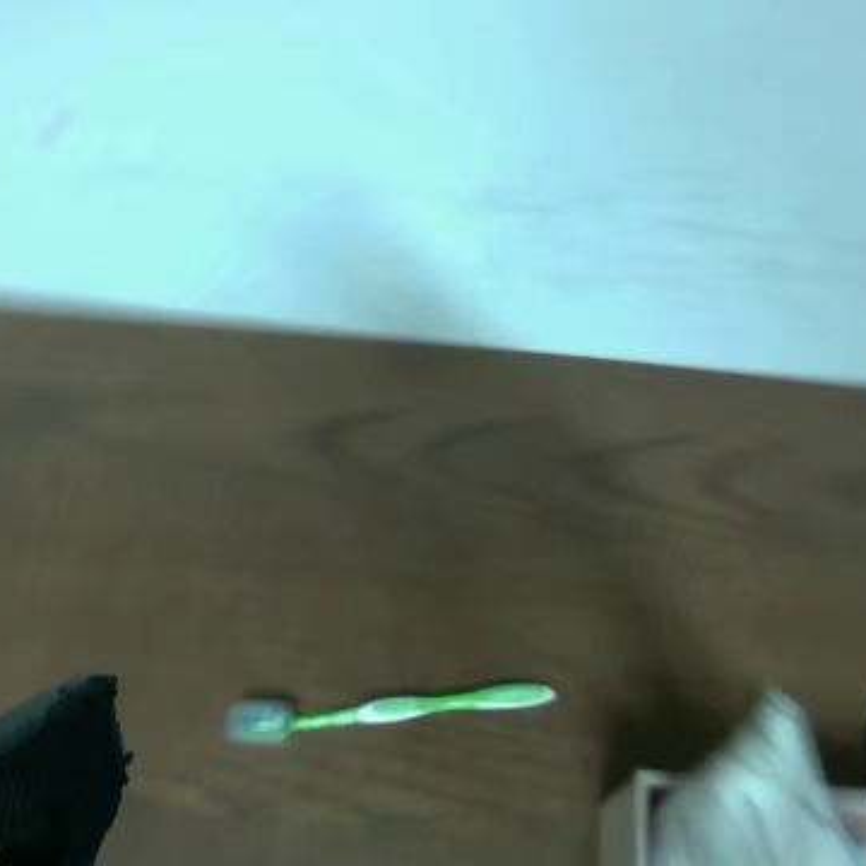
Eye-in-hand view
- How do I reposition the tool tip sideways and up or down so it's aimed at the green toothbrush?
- Centering the claw on the green toothbrush means moving it 126 mm left and 275 mm down.
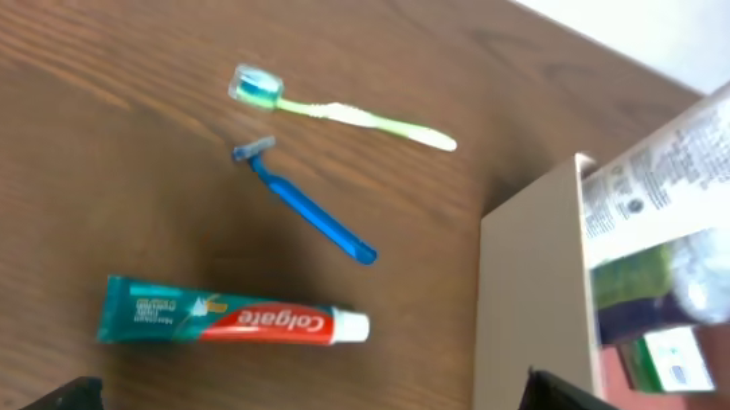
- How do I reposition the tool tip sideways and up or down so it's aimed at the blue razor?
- Centering the claw on the blue razor means moving it 38 mm left and 0 mm up.
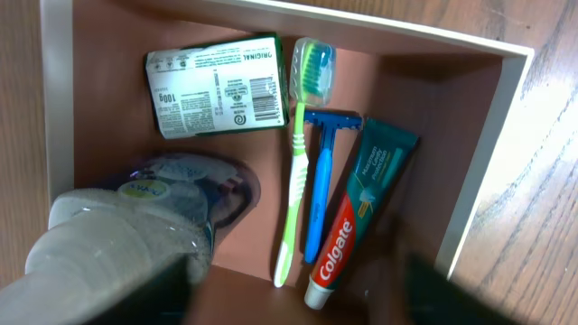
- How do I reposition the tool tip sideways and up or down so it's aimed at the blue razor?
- Centering the claw on the blue razor means moving it 26 mm right and 12 mm up.
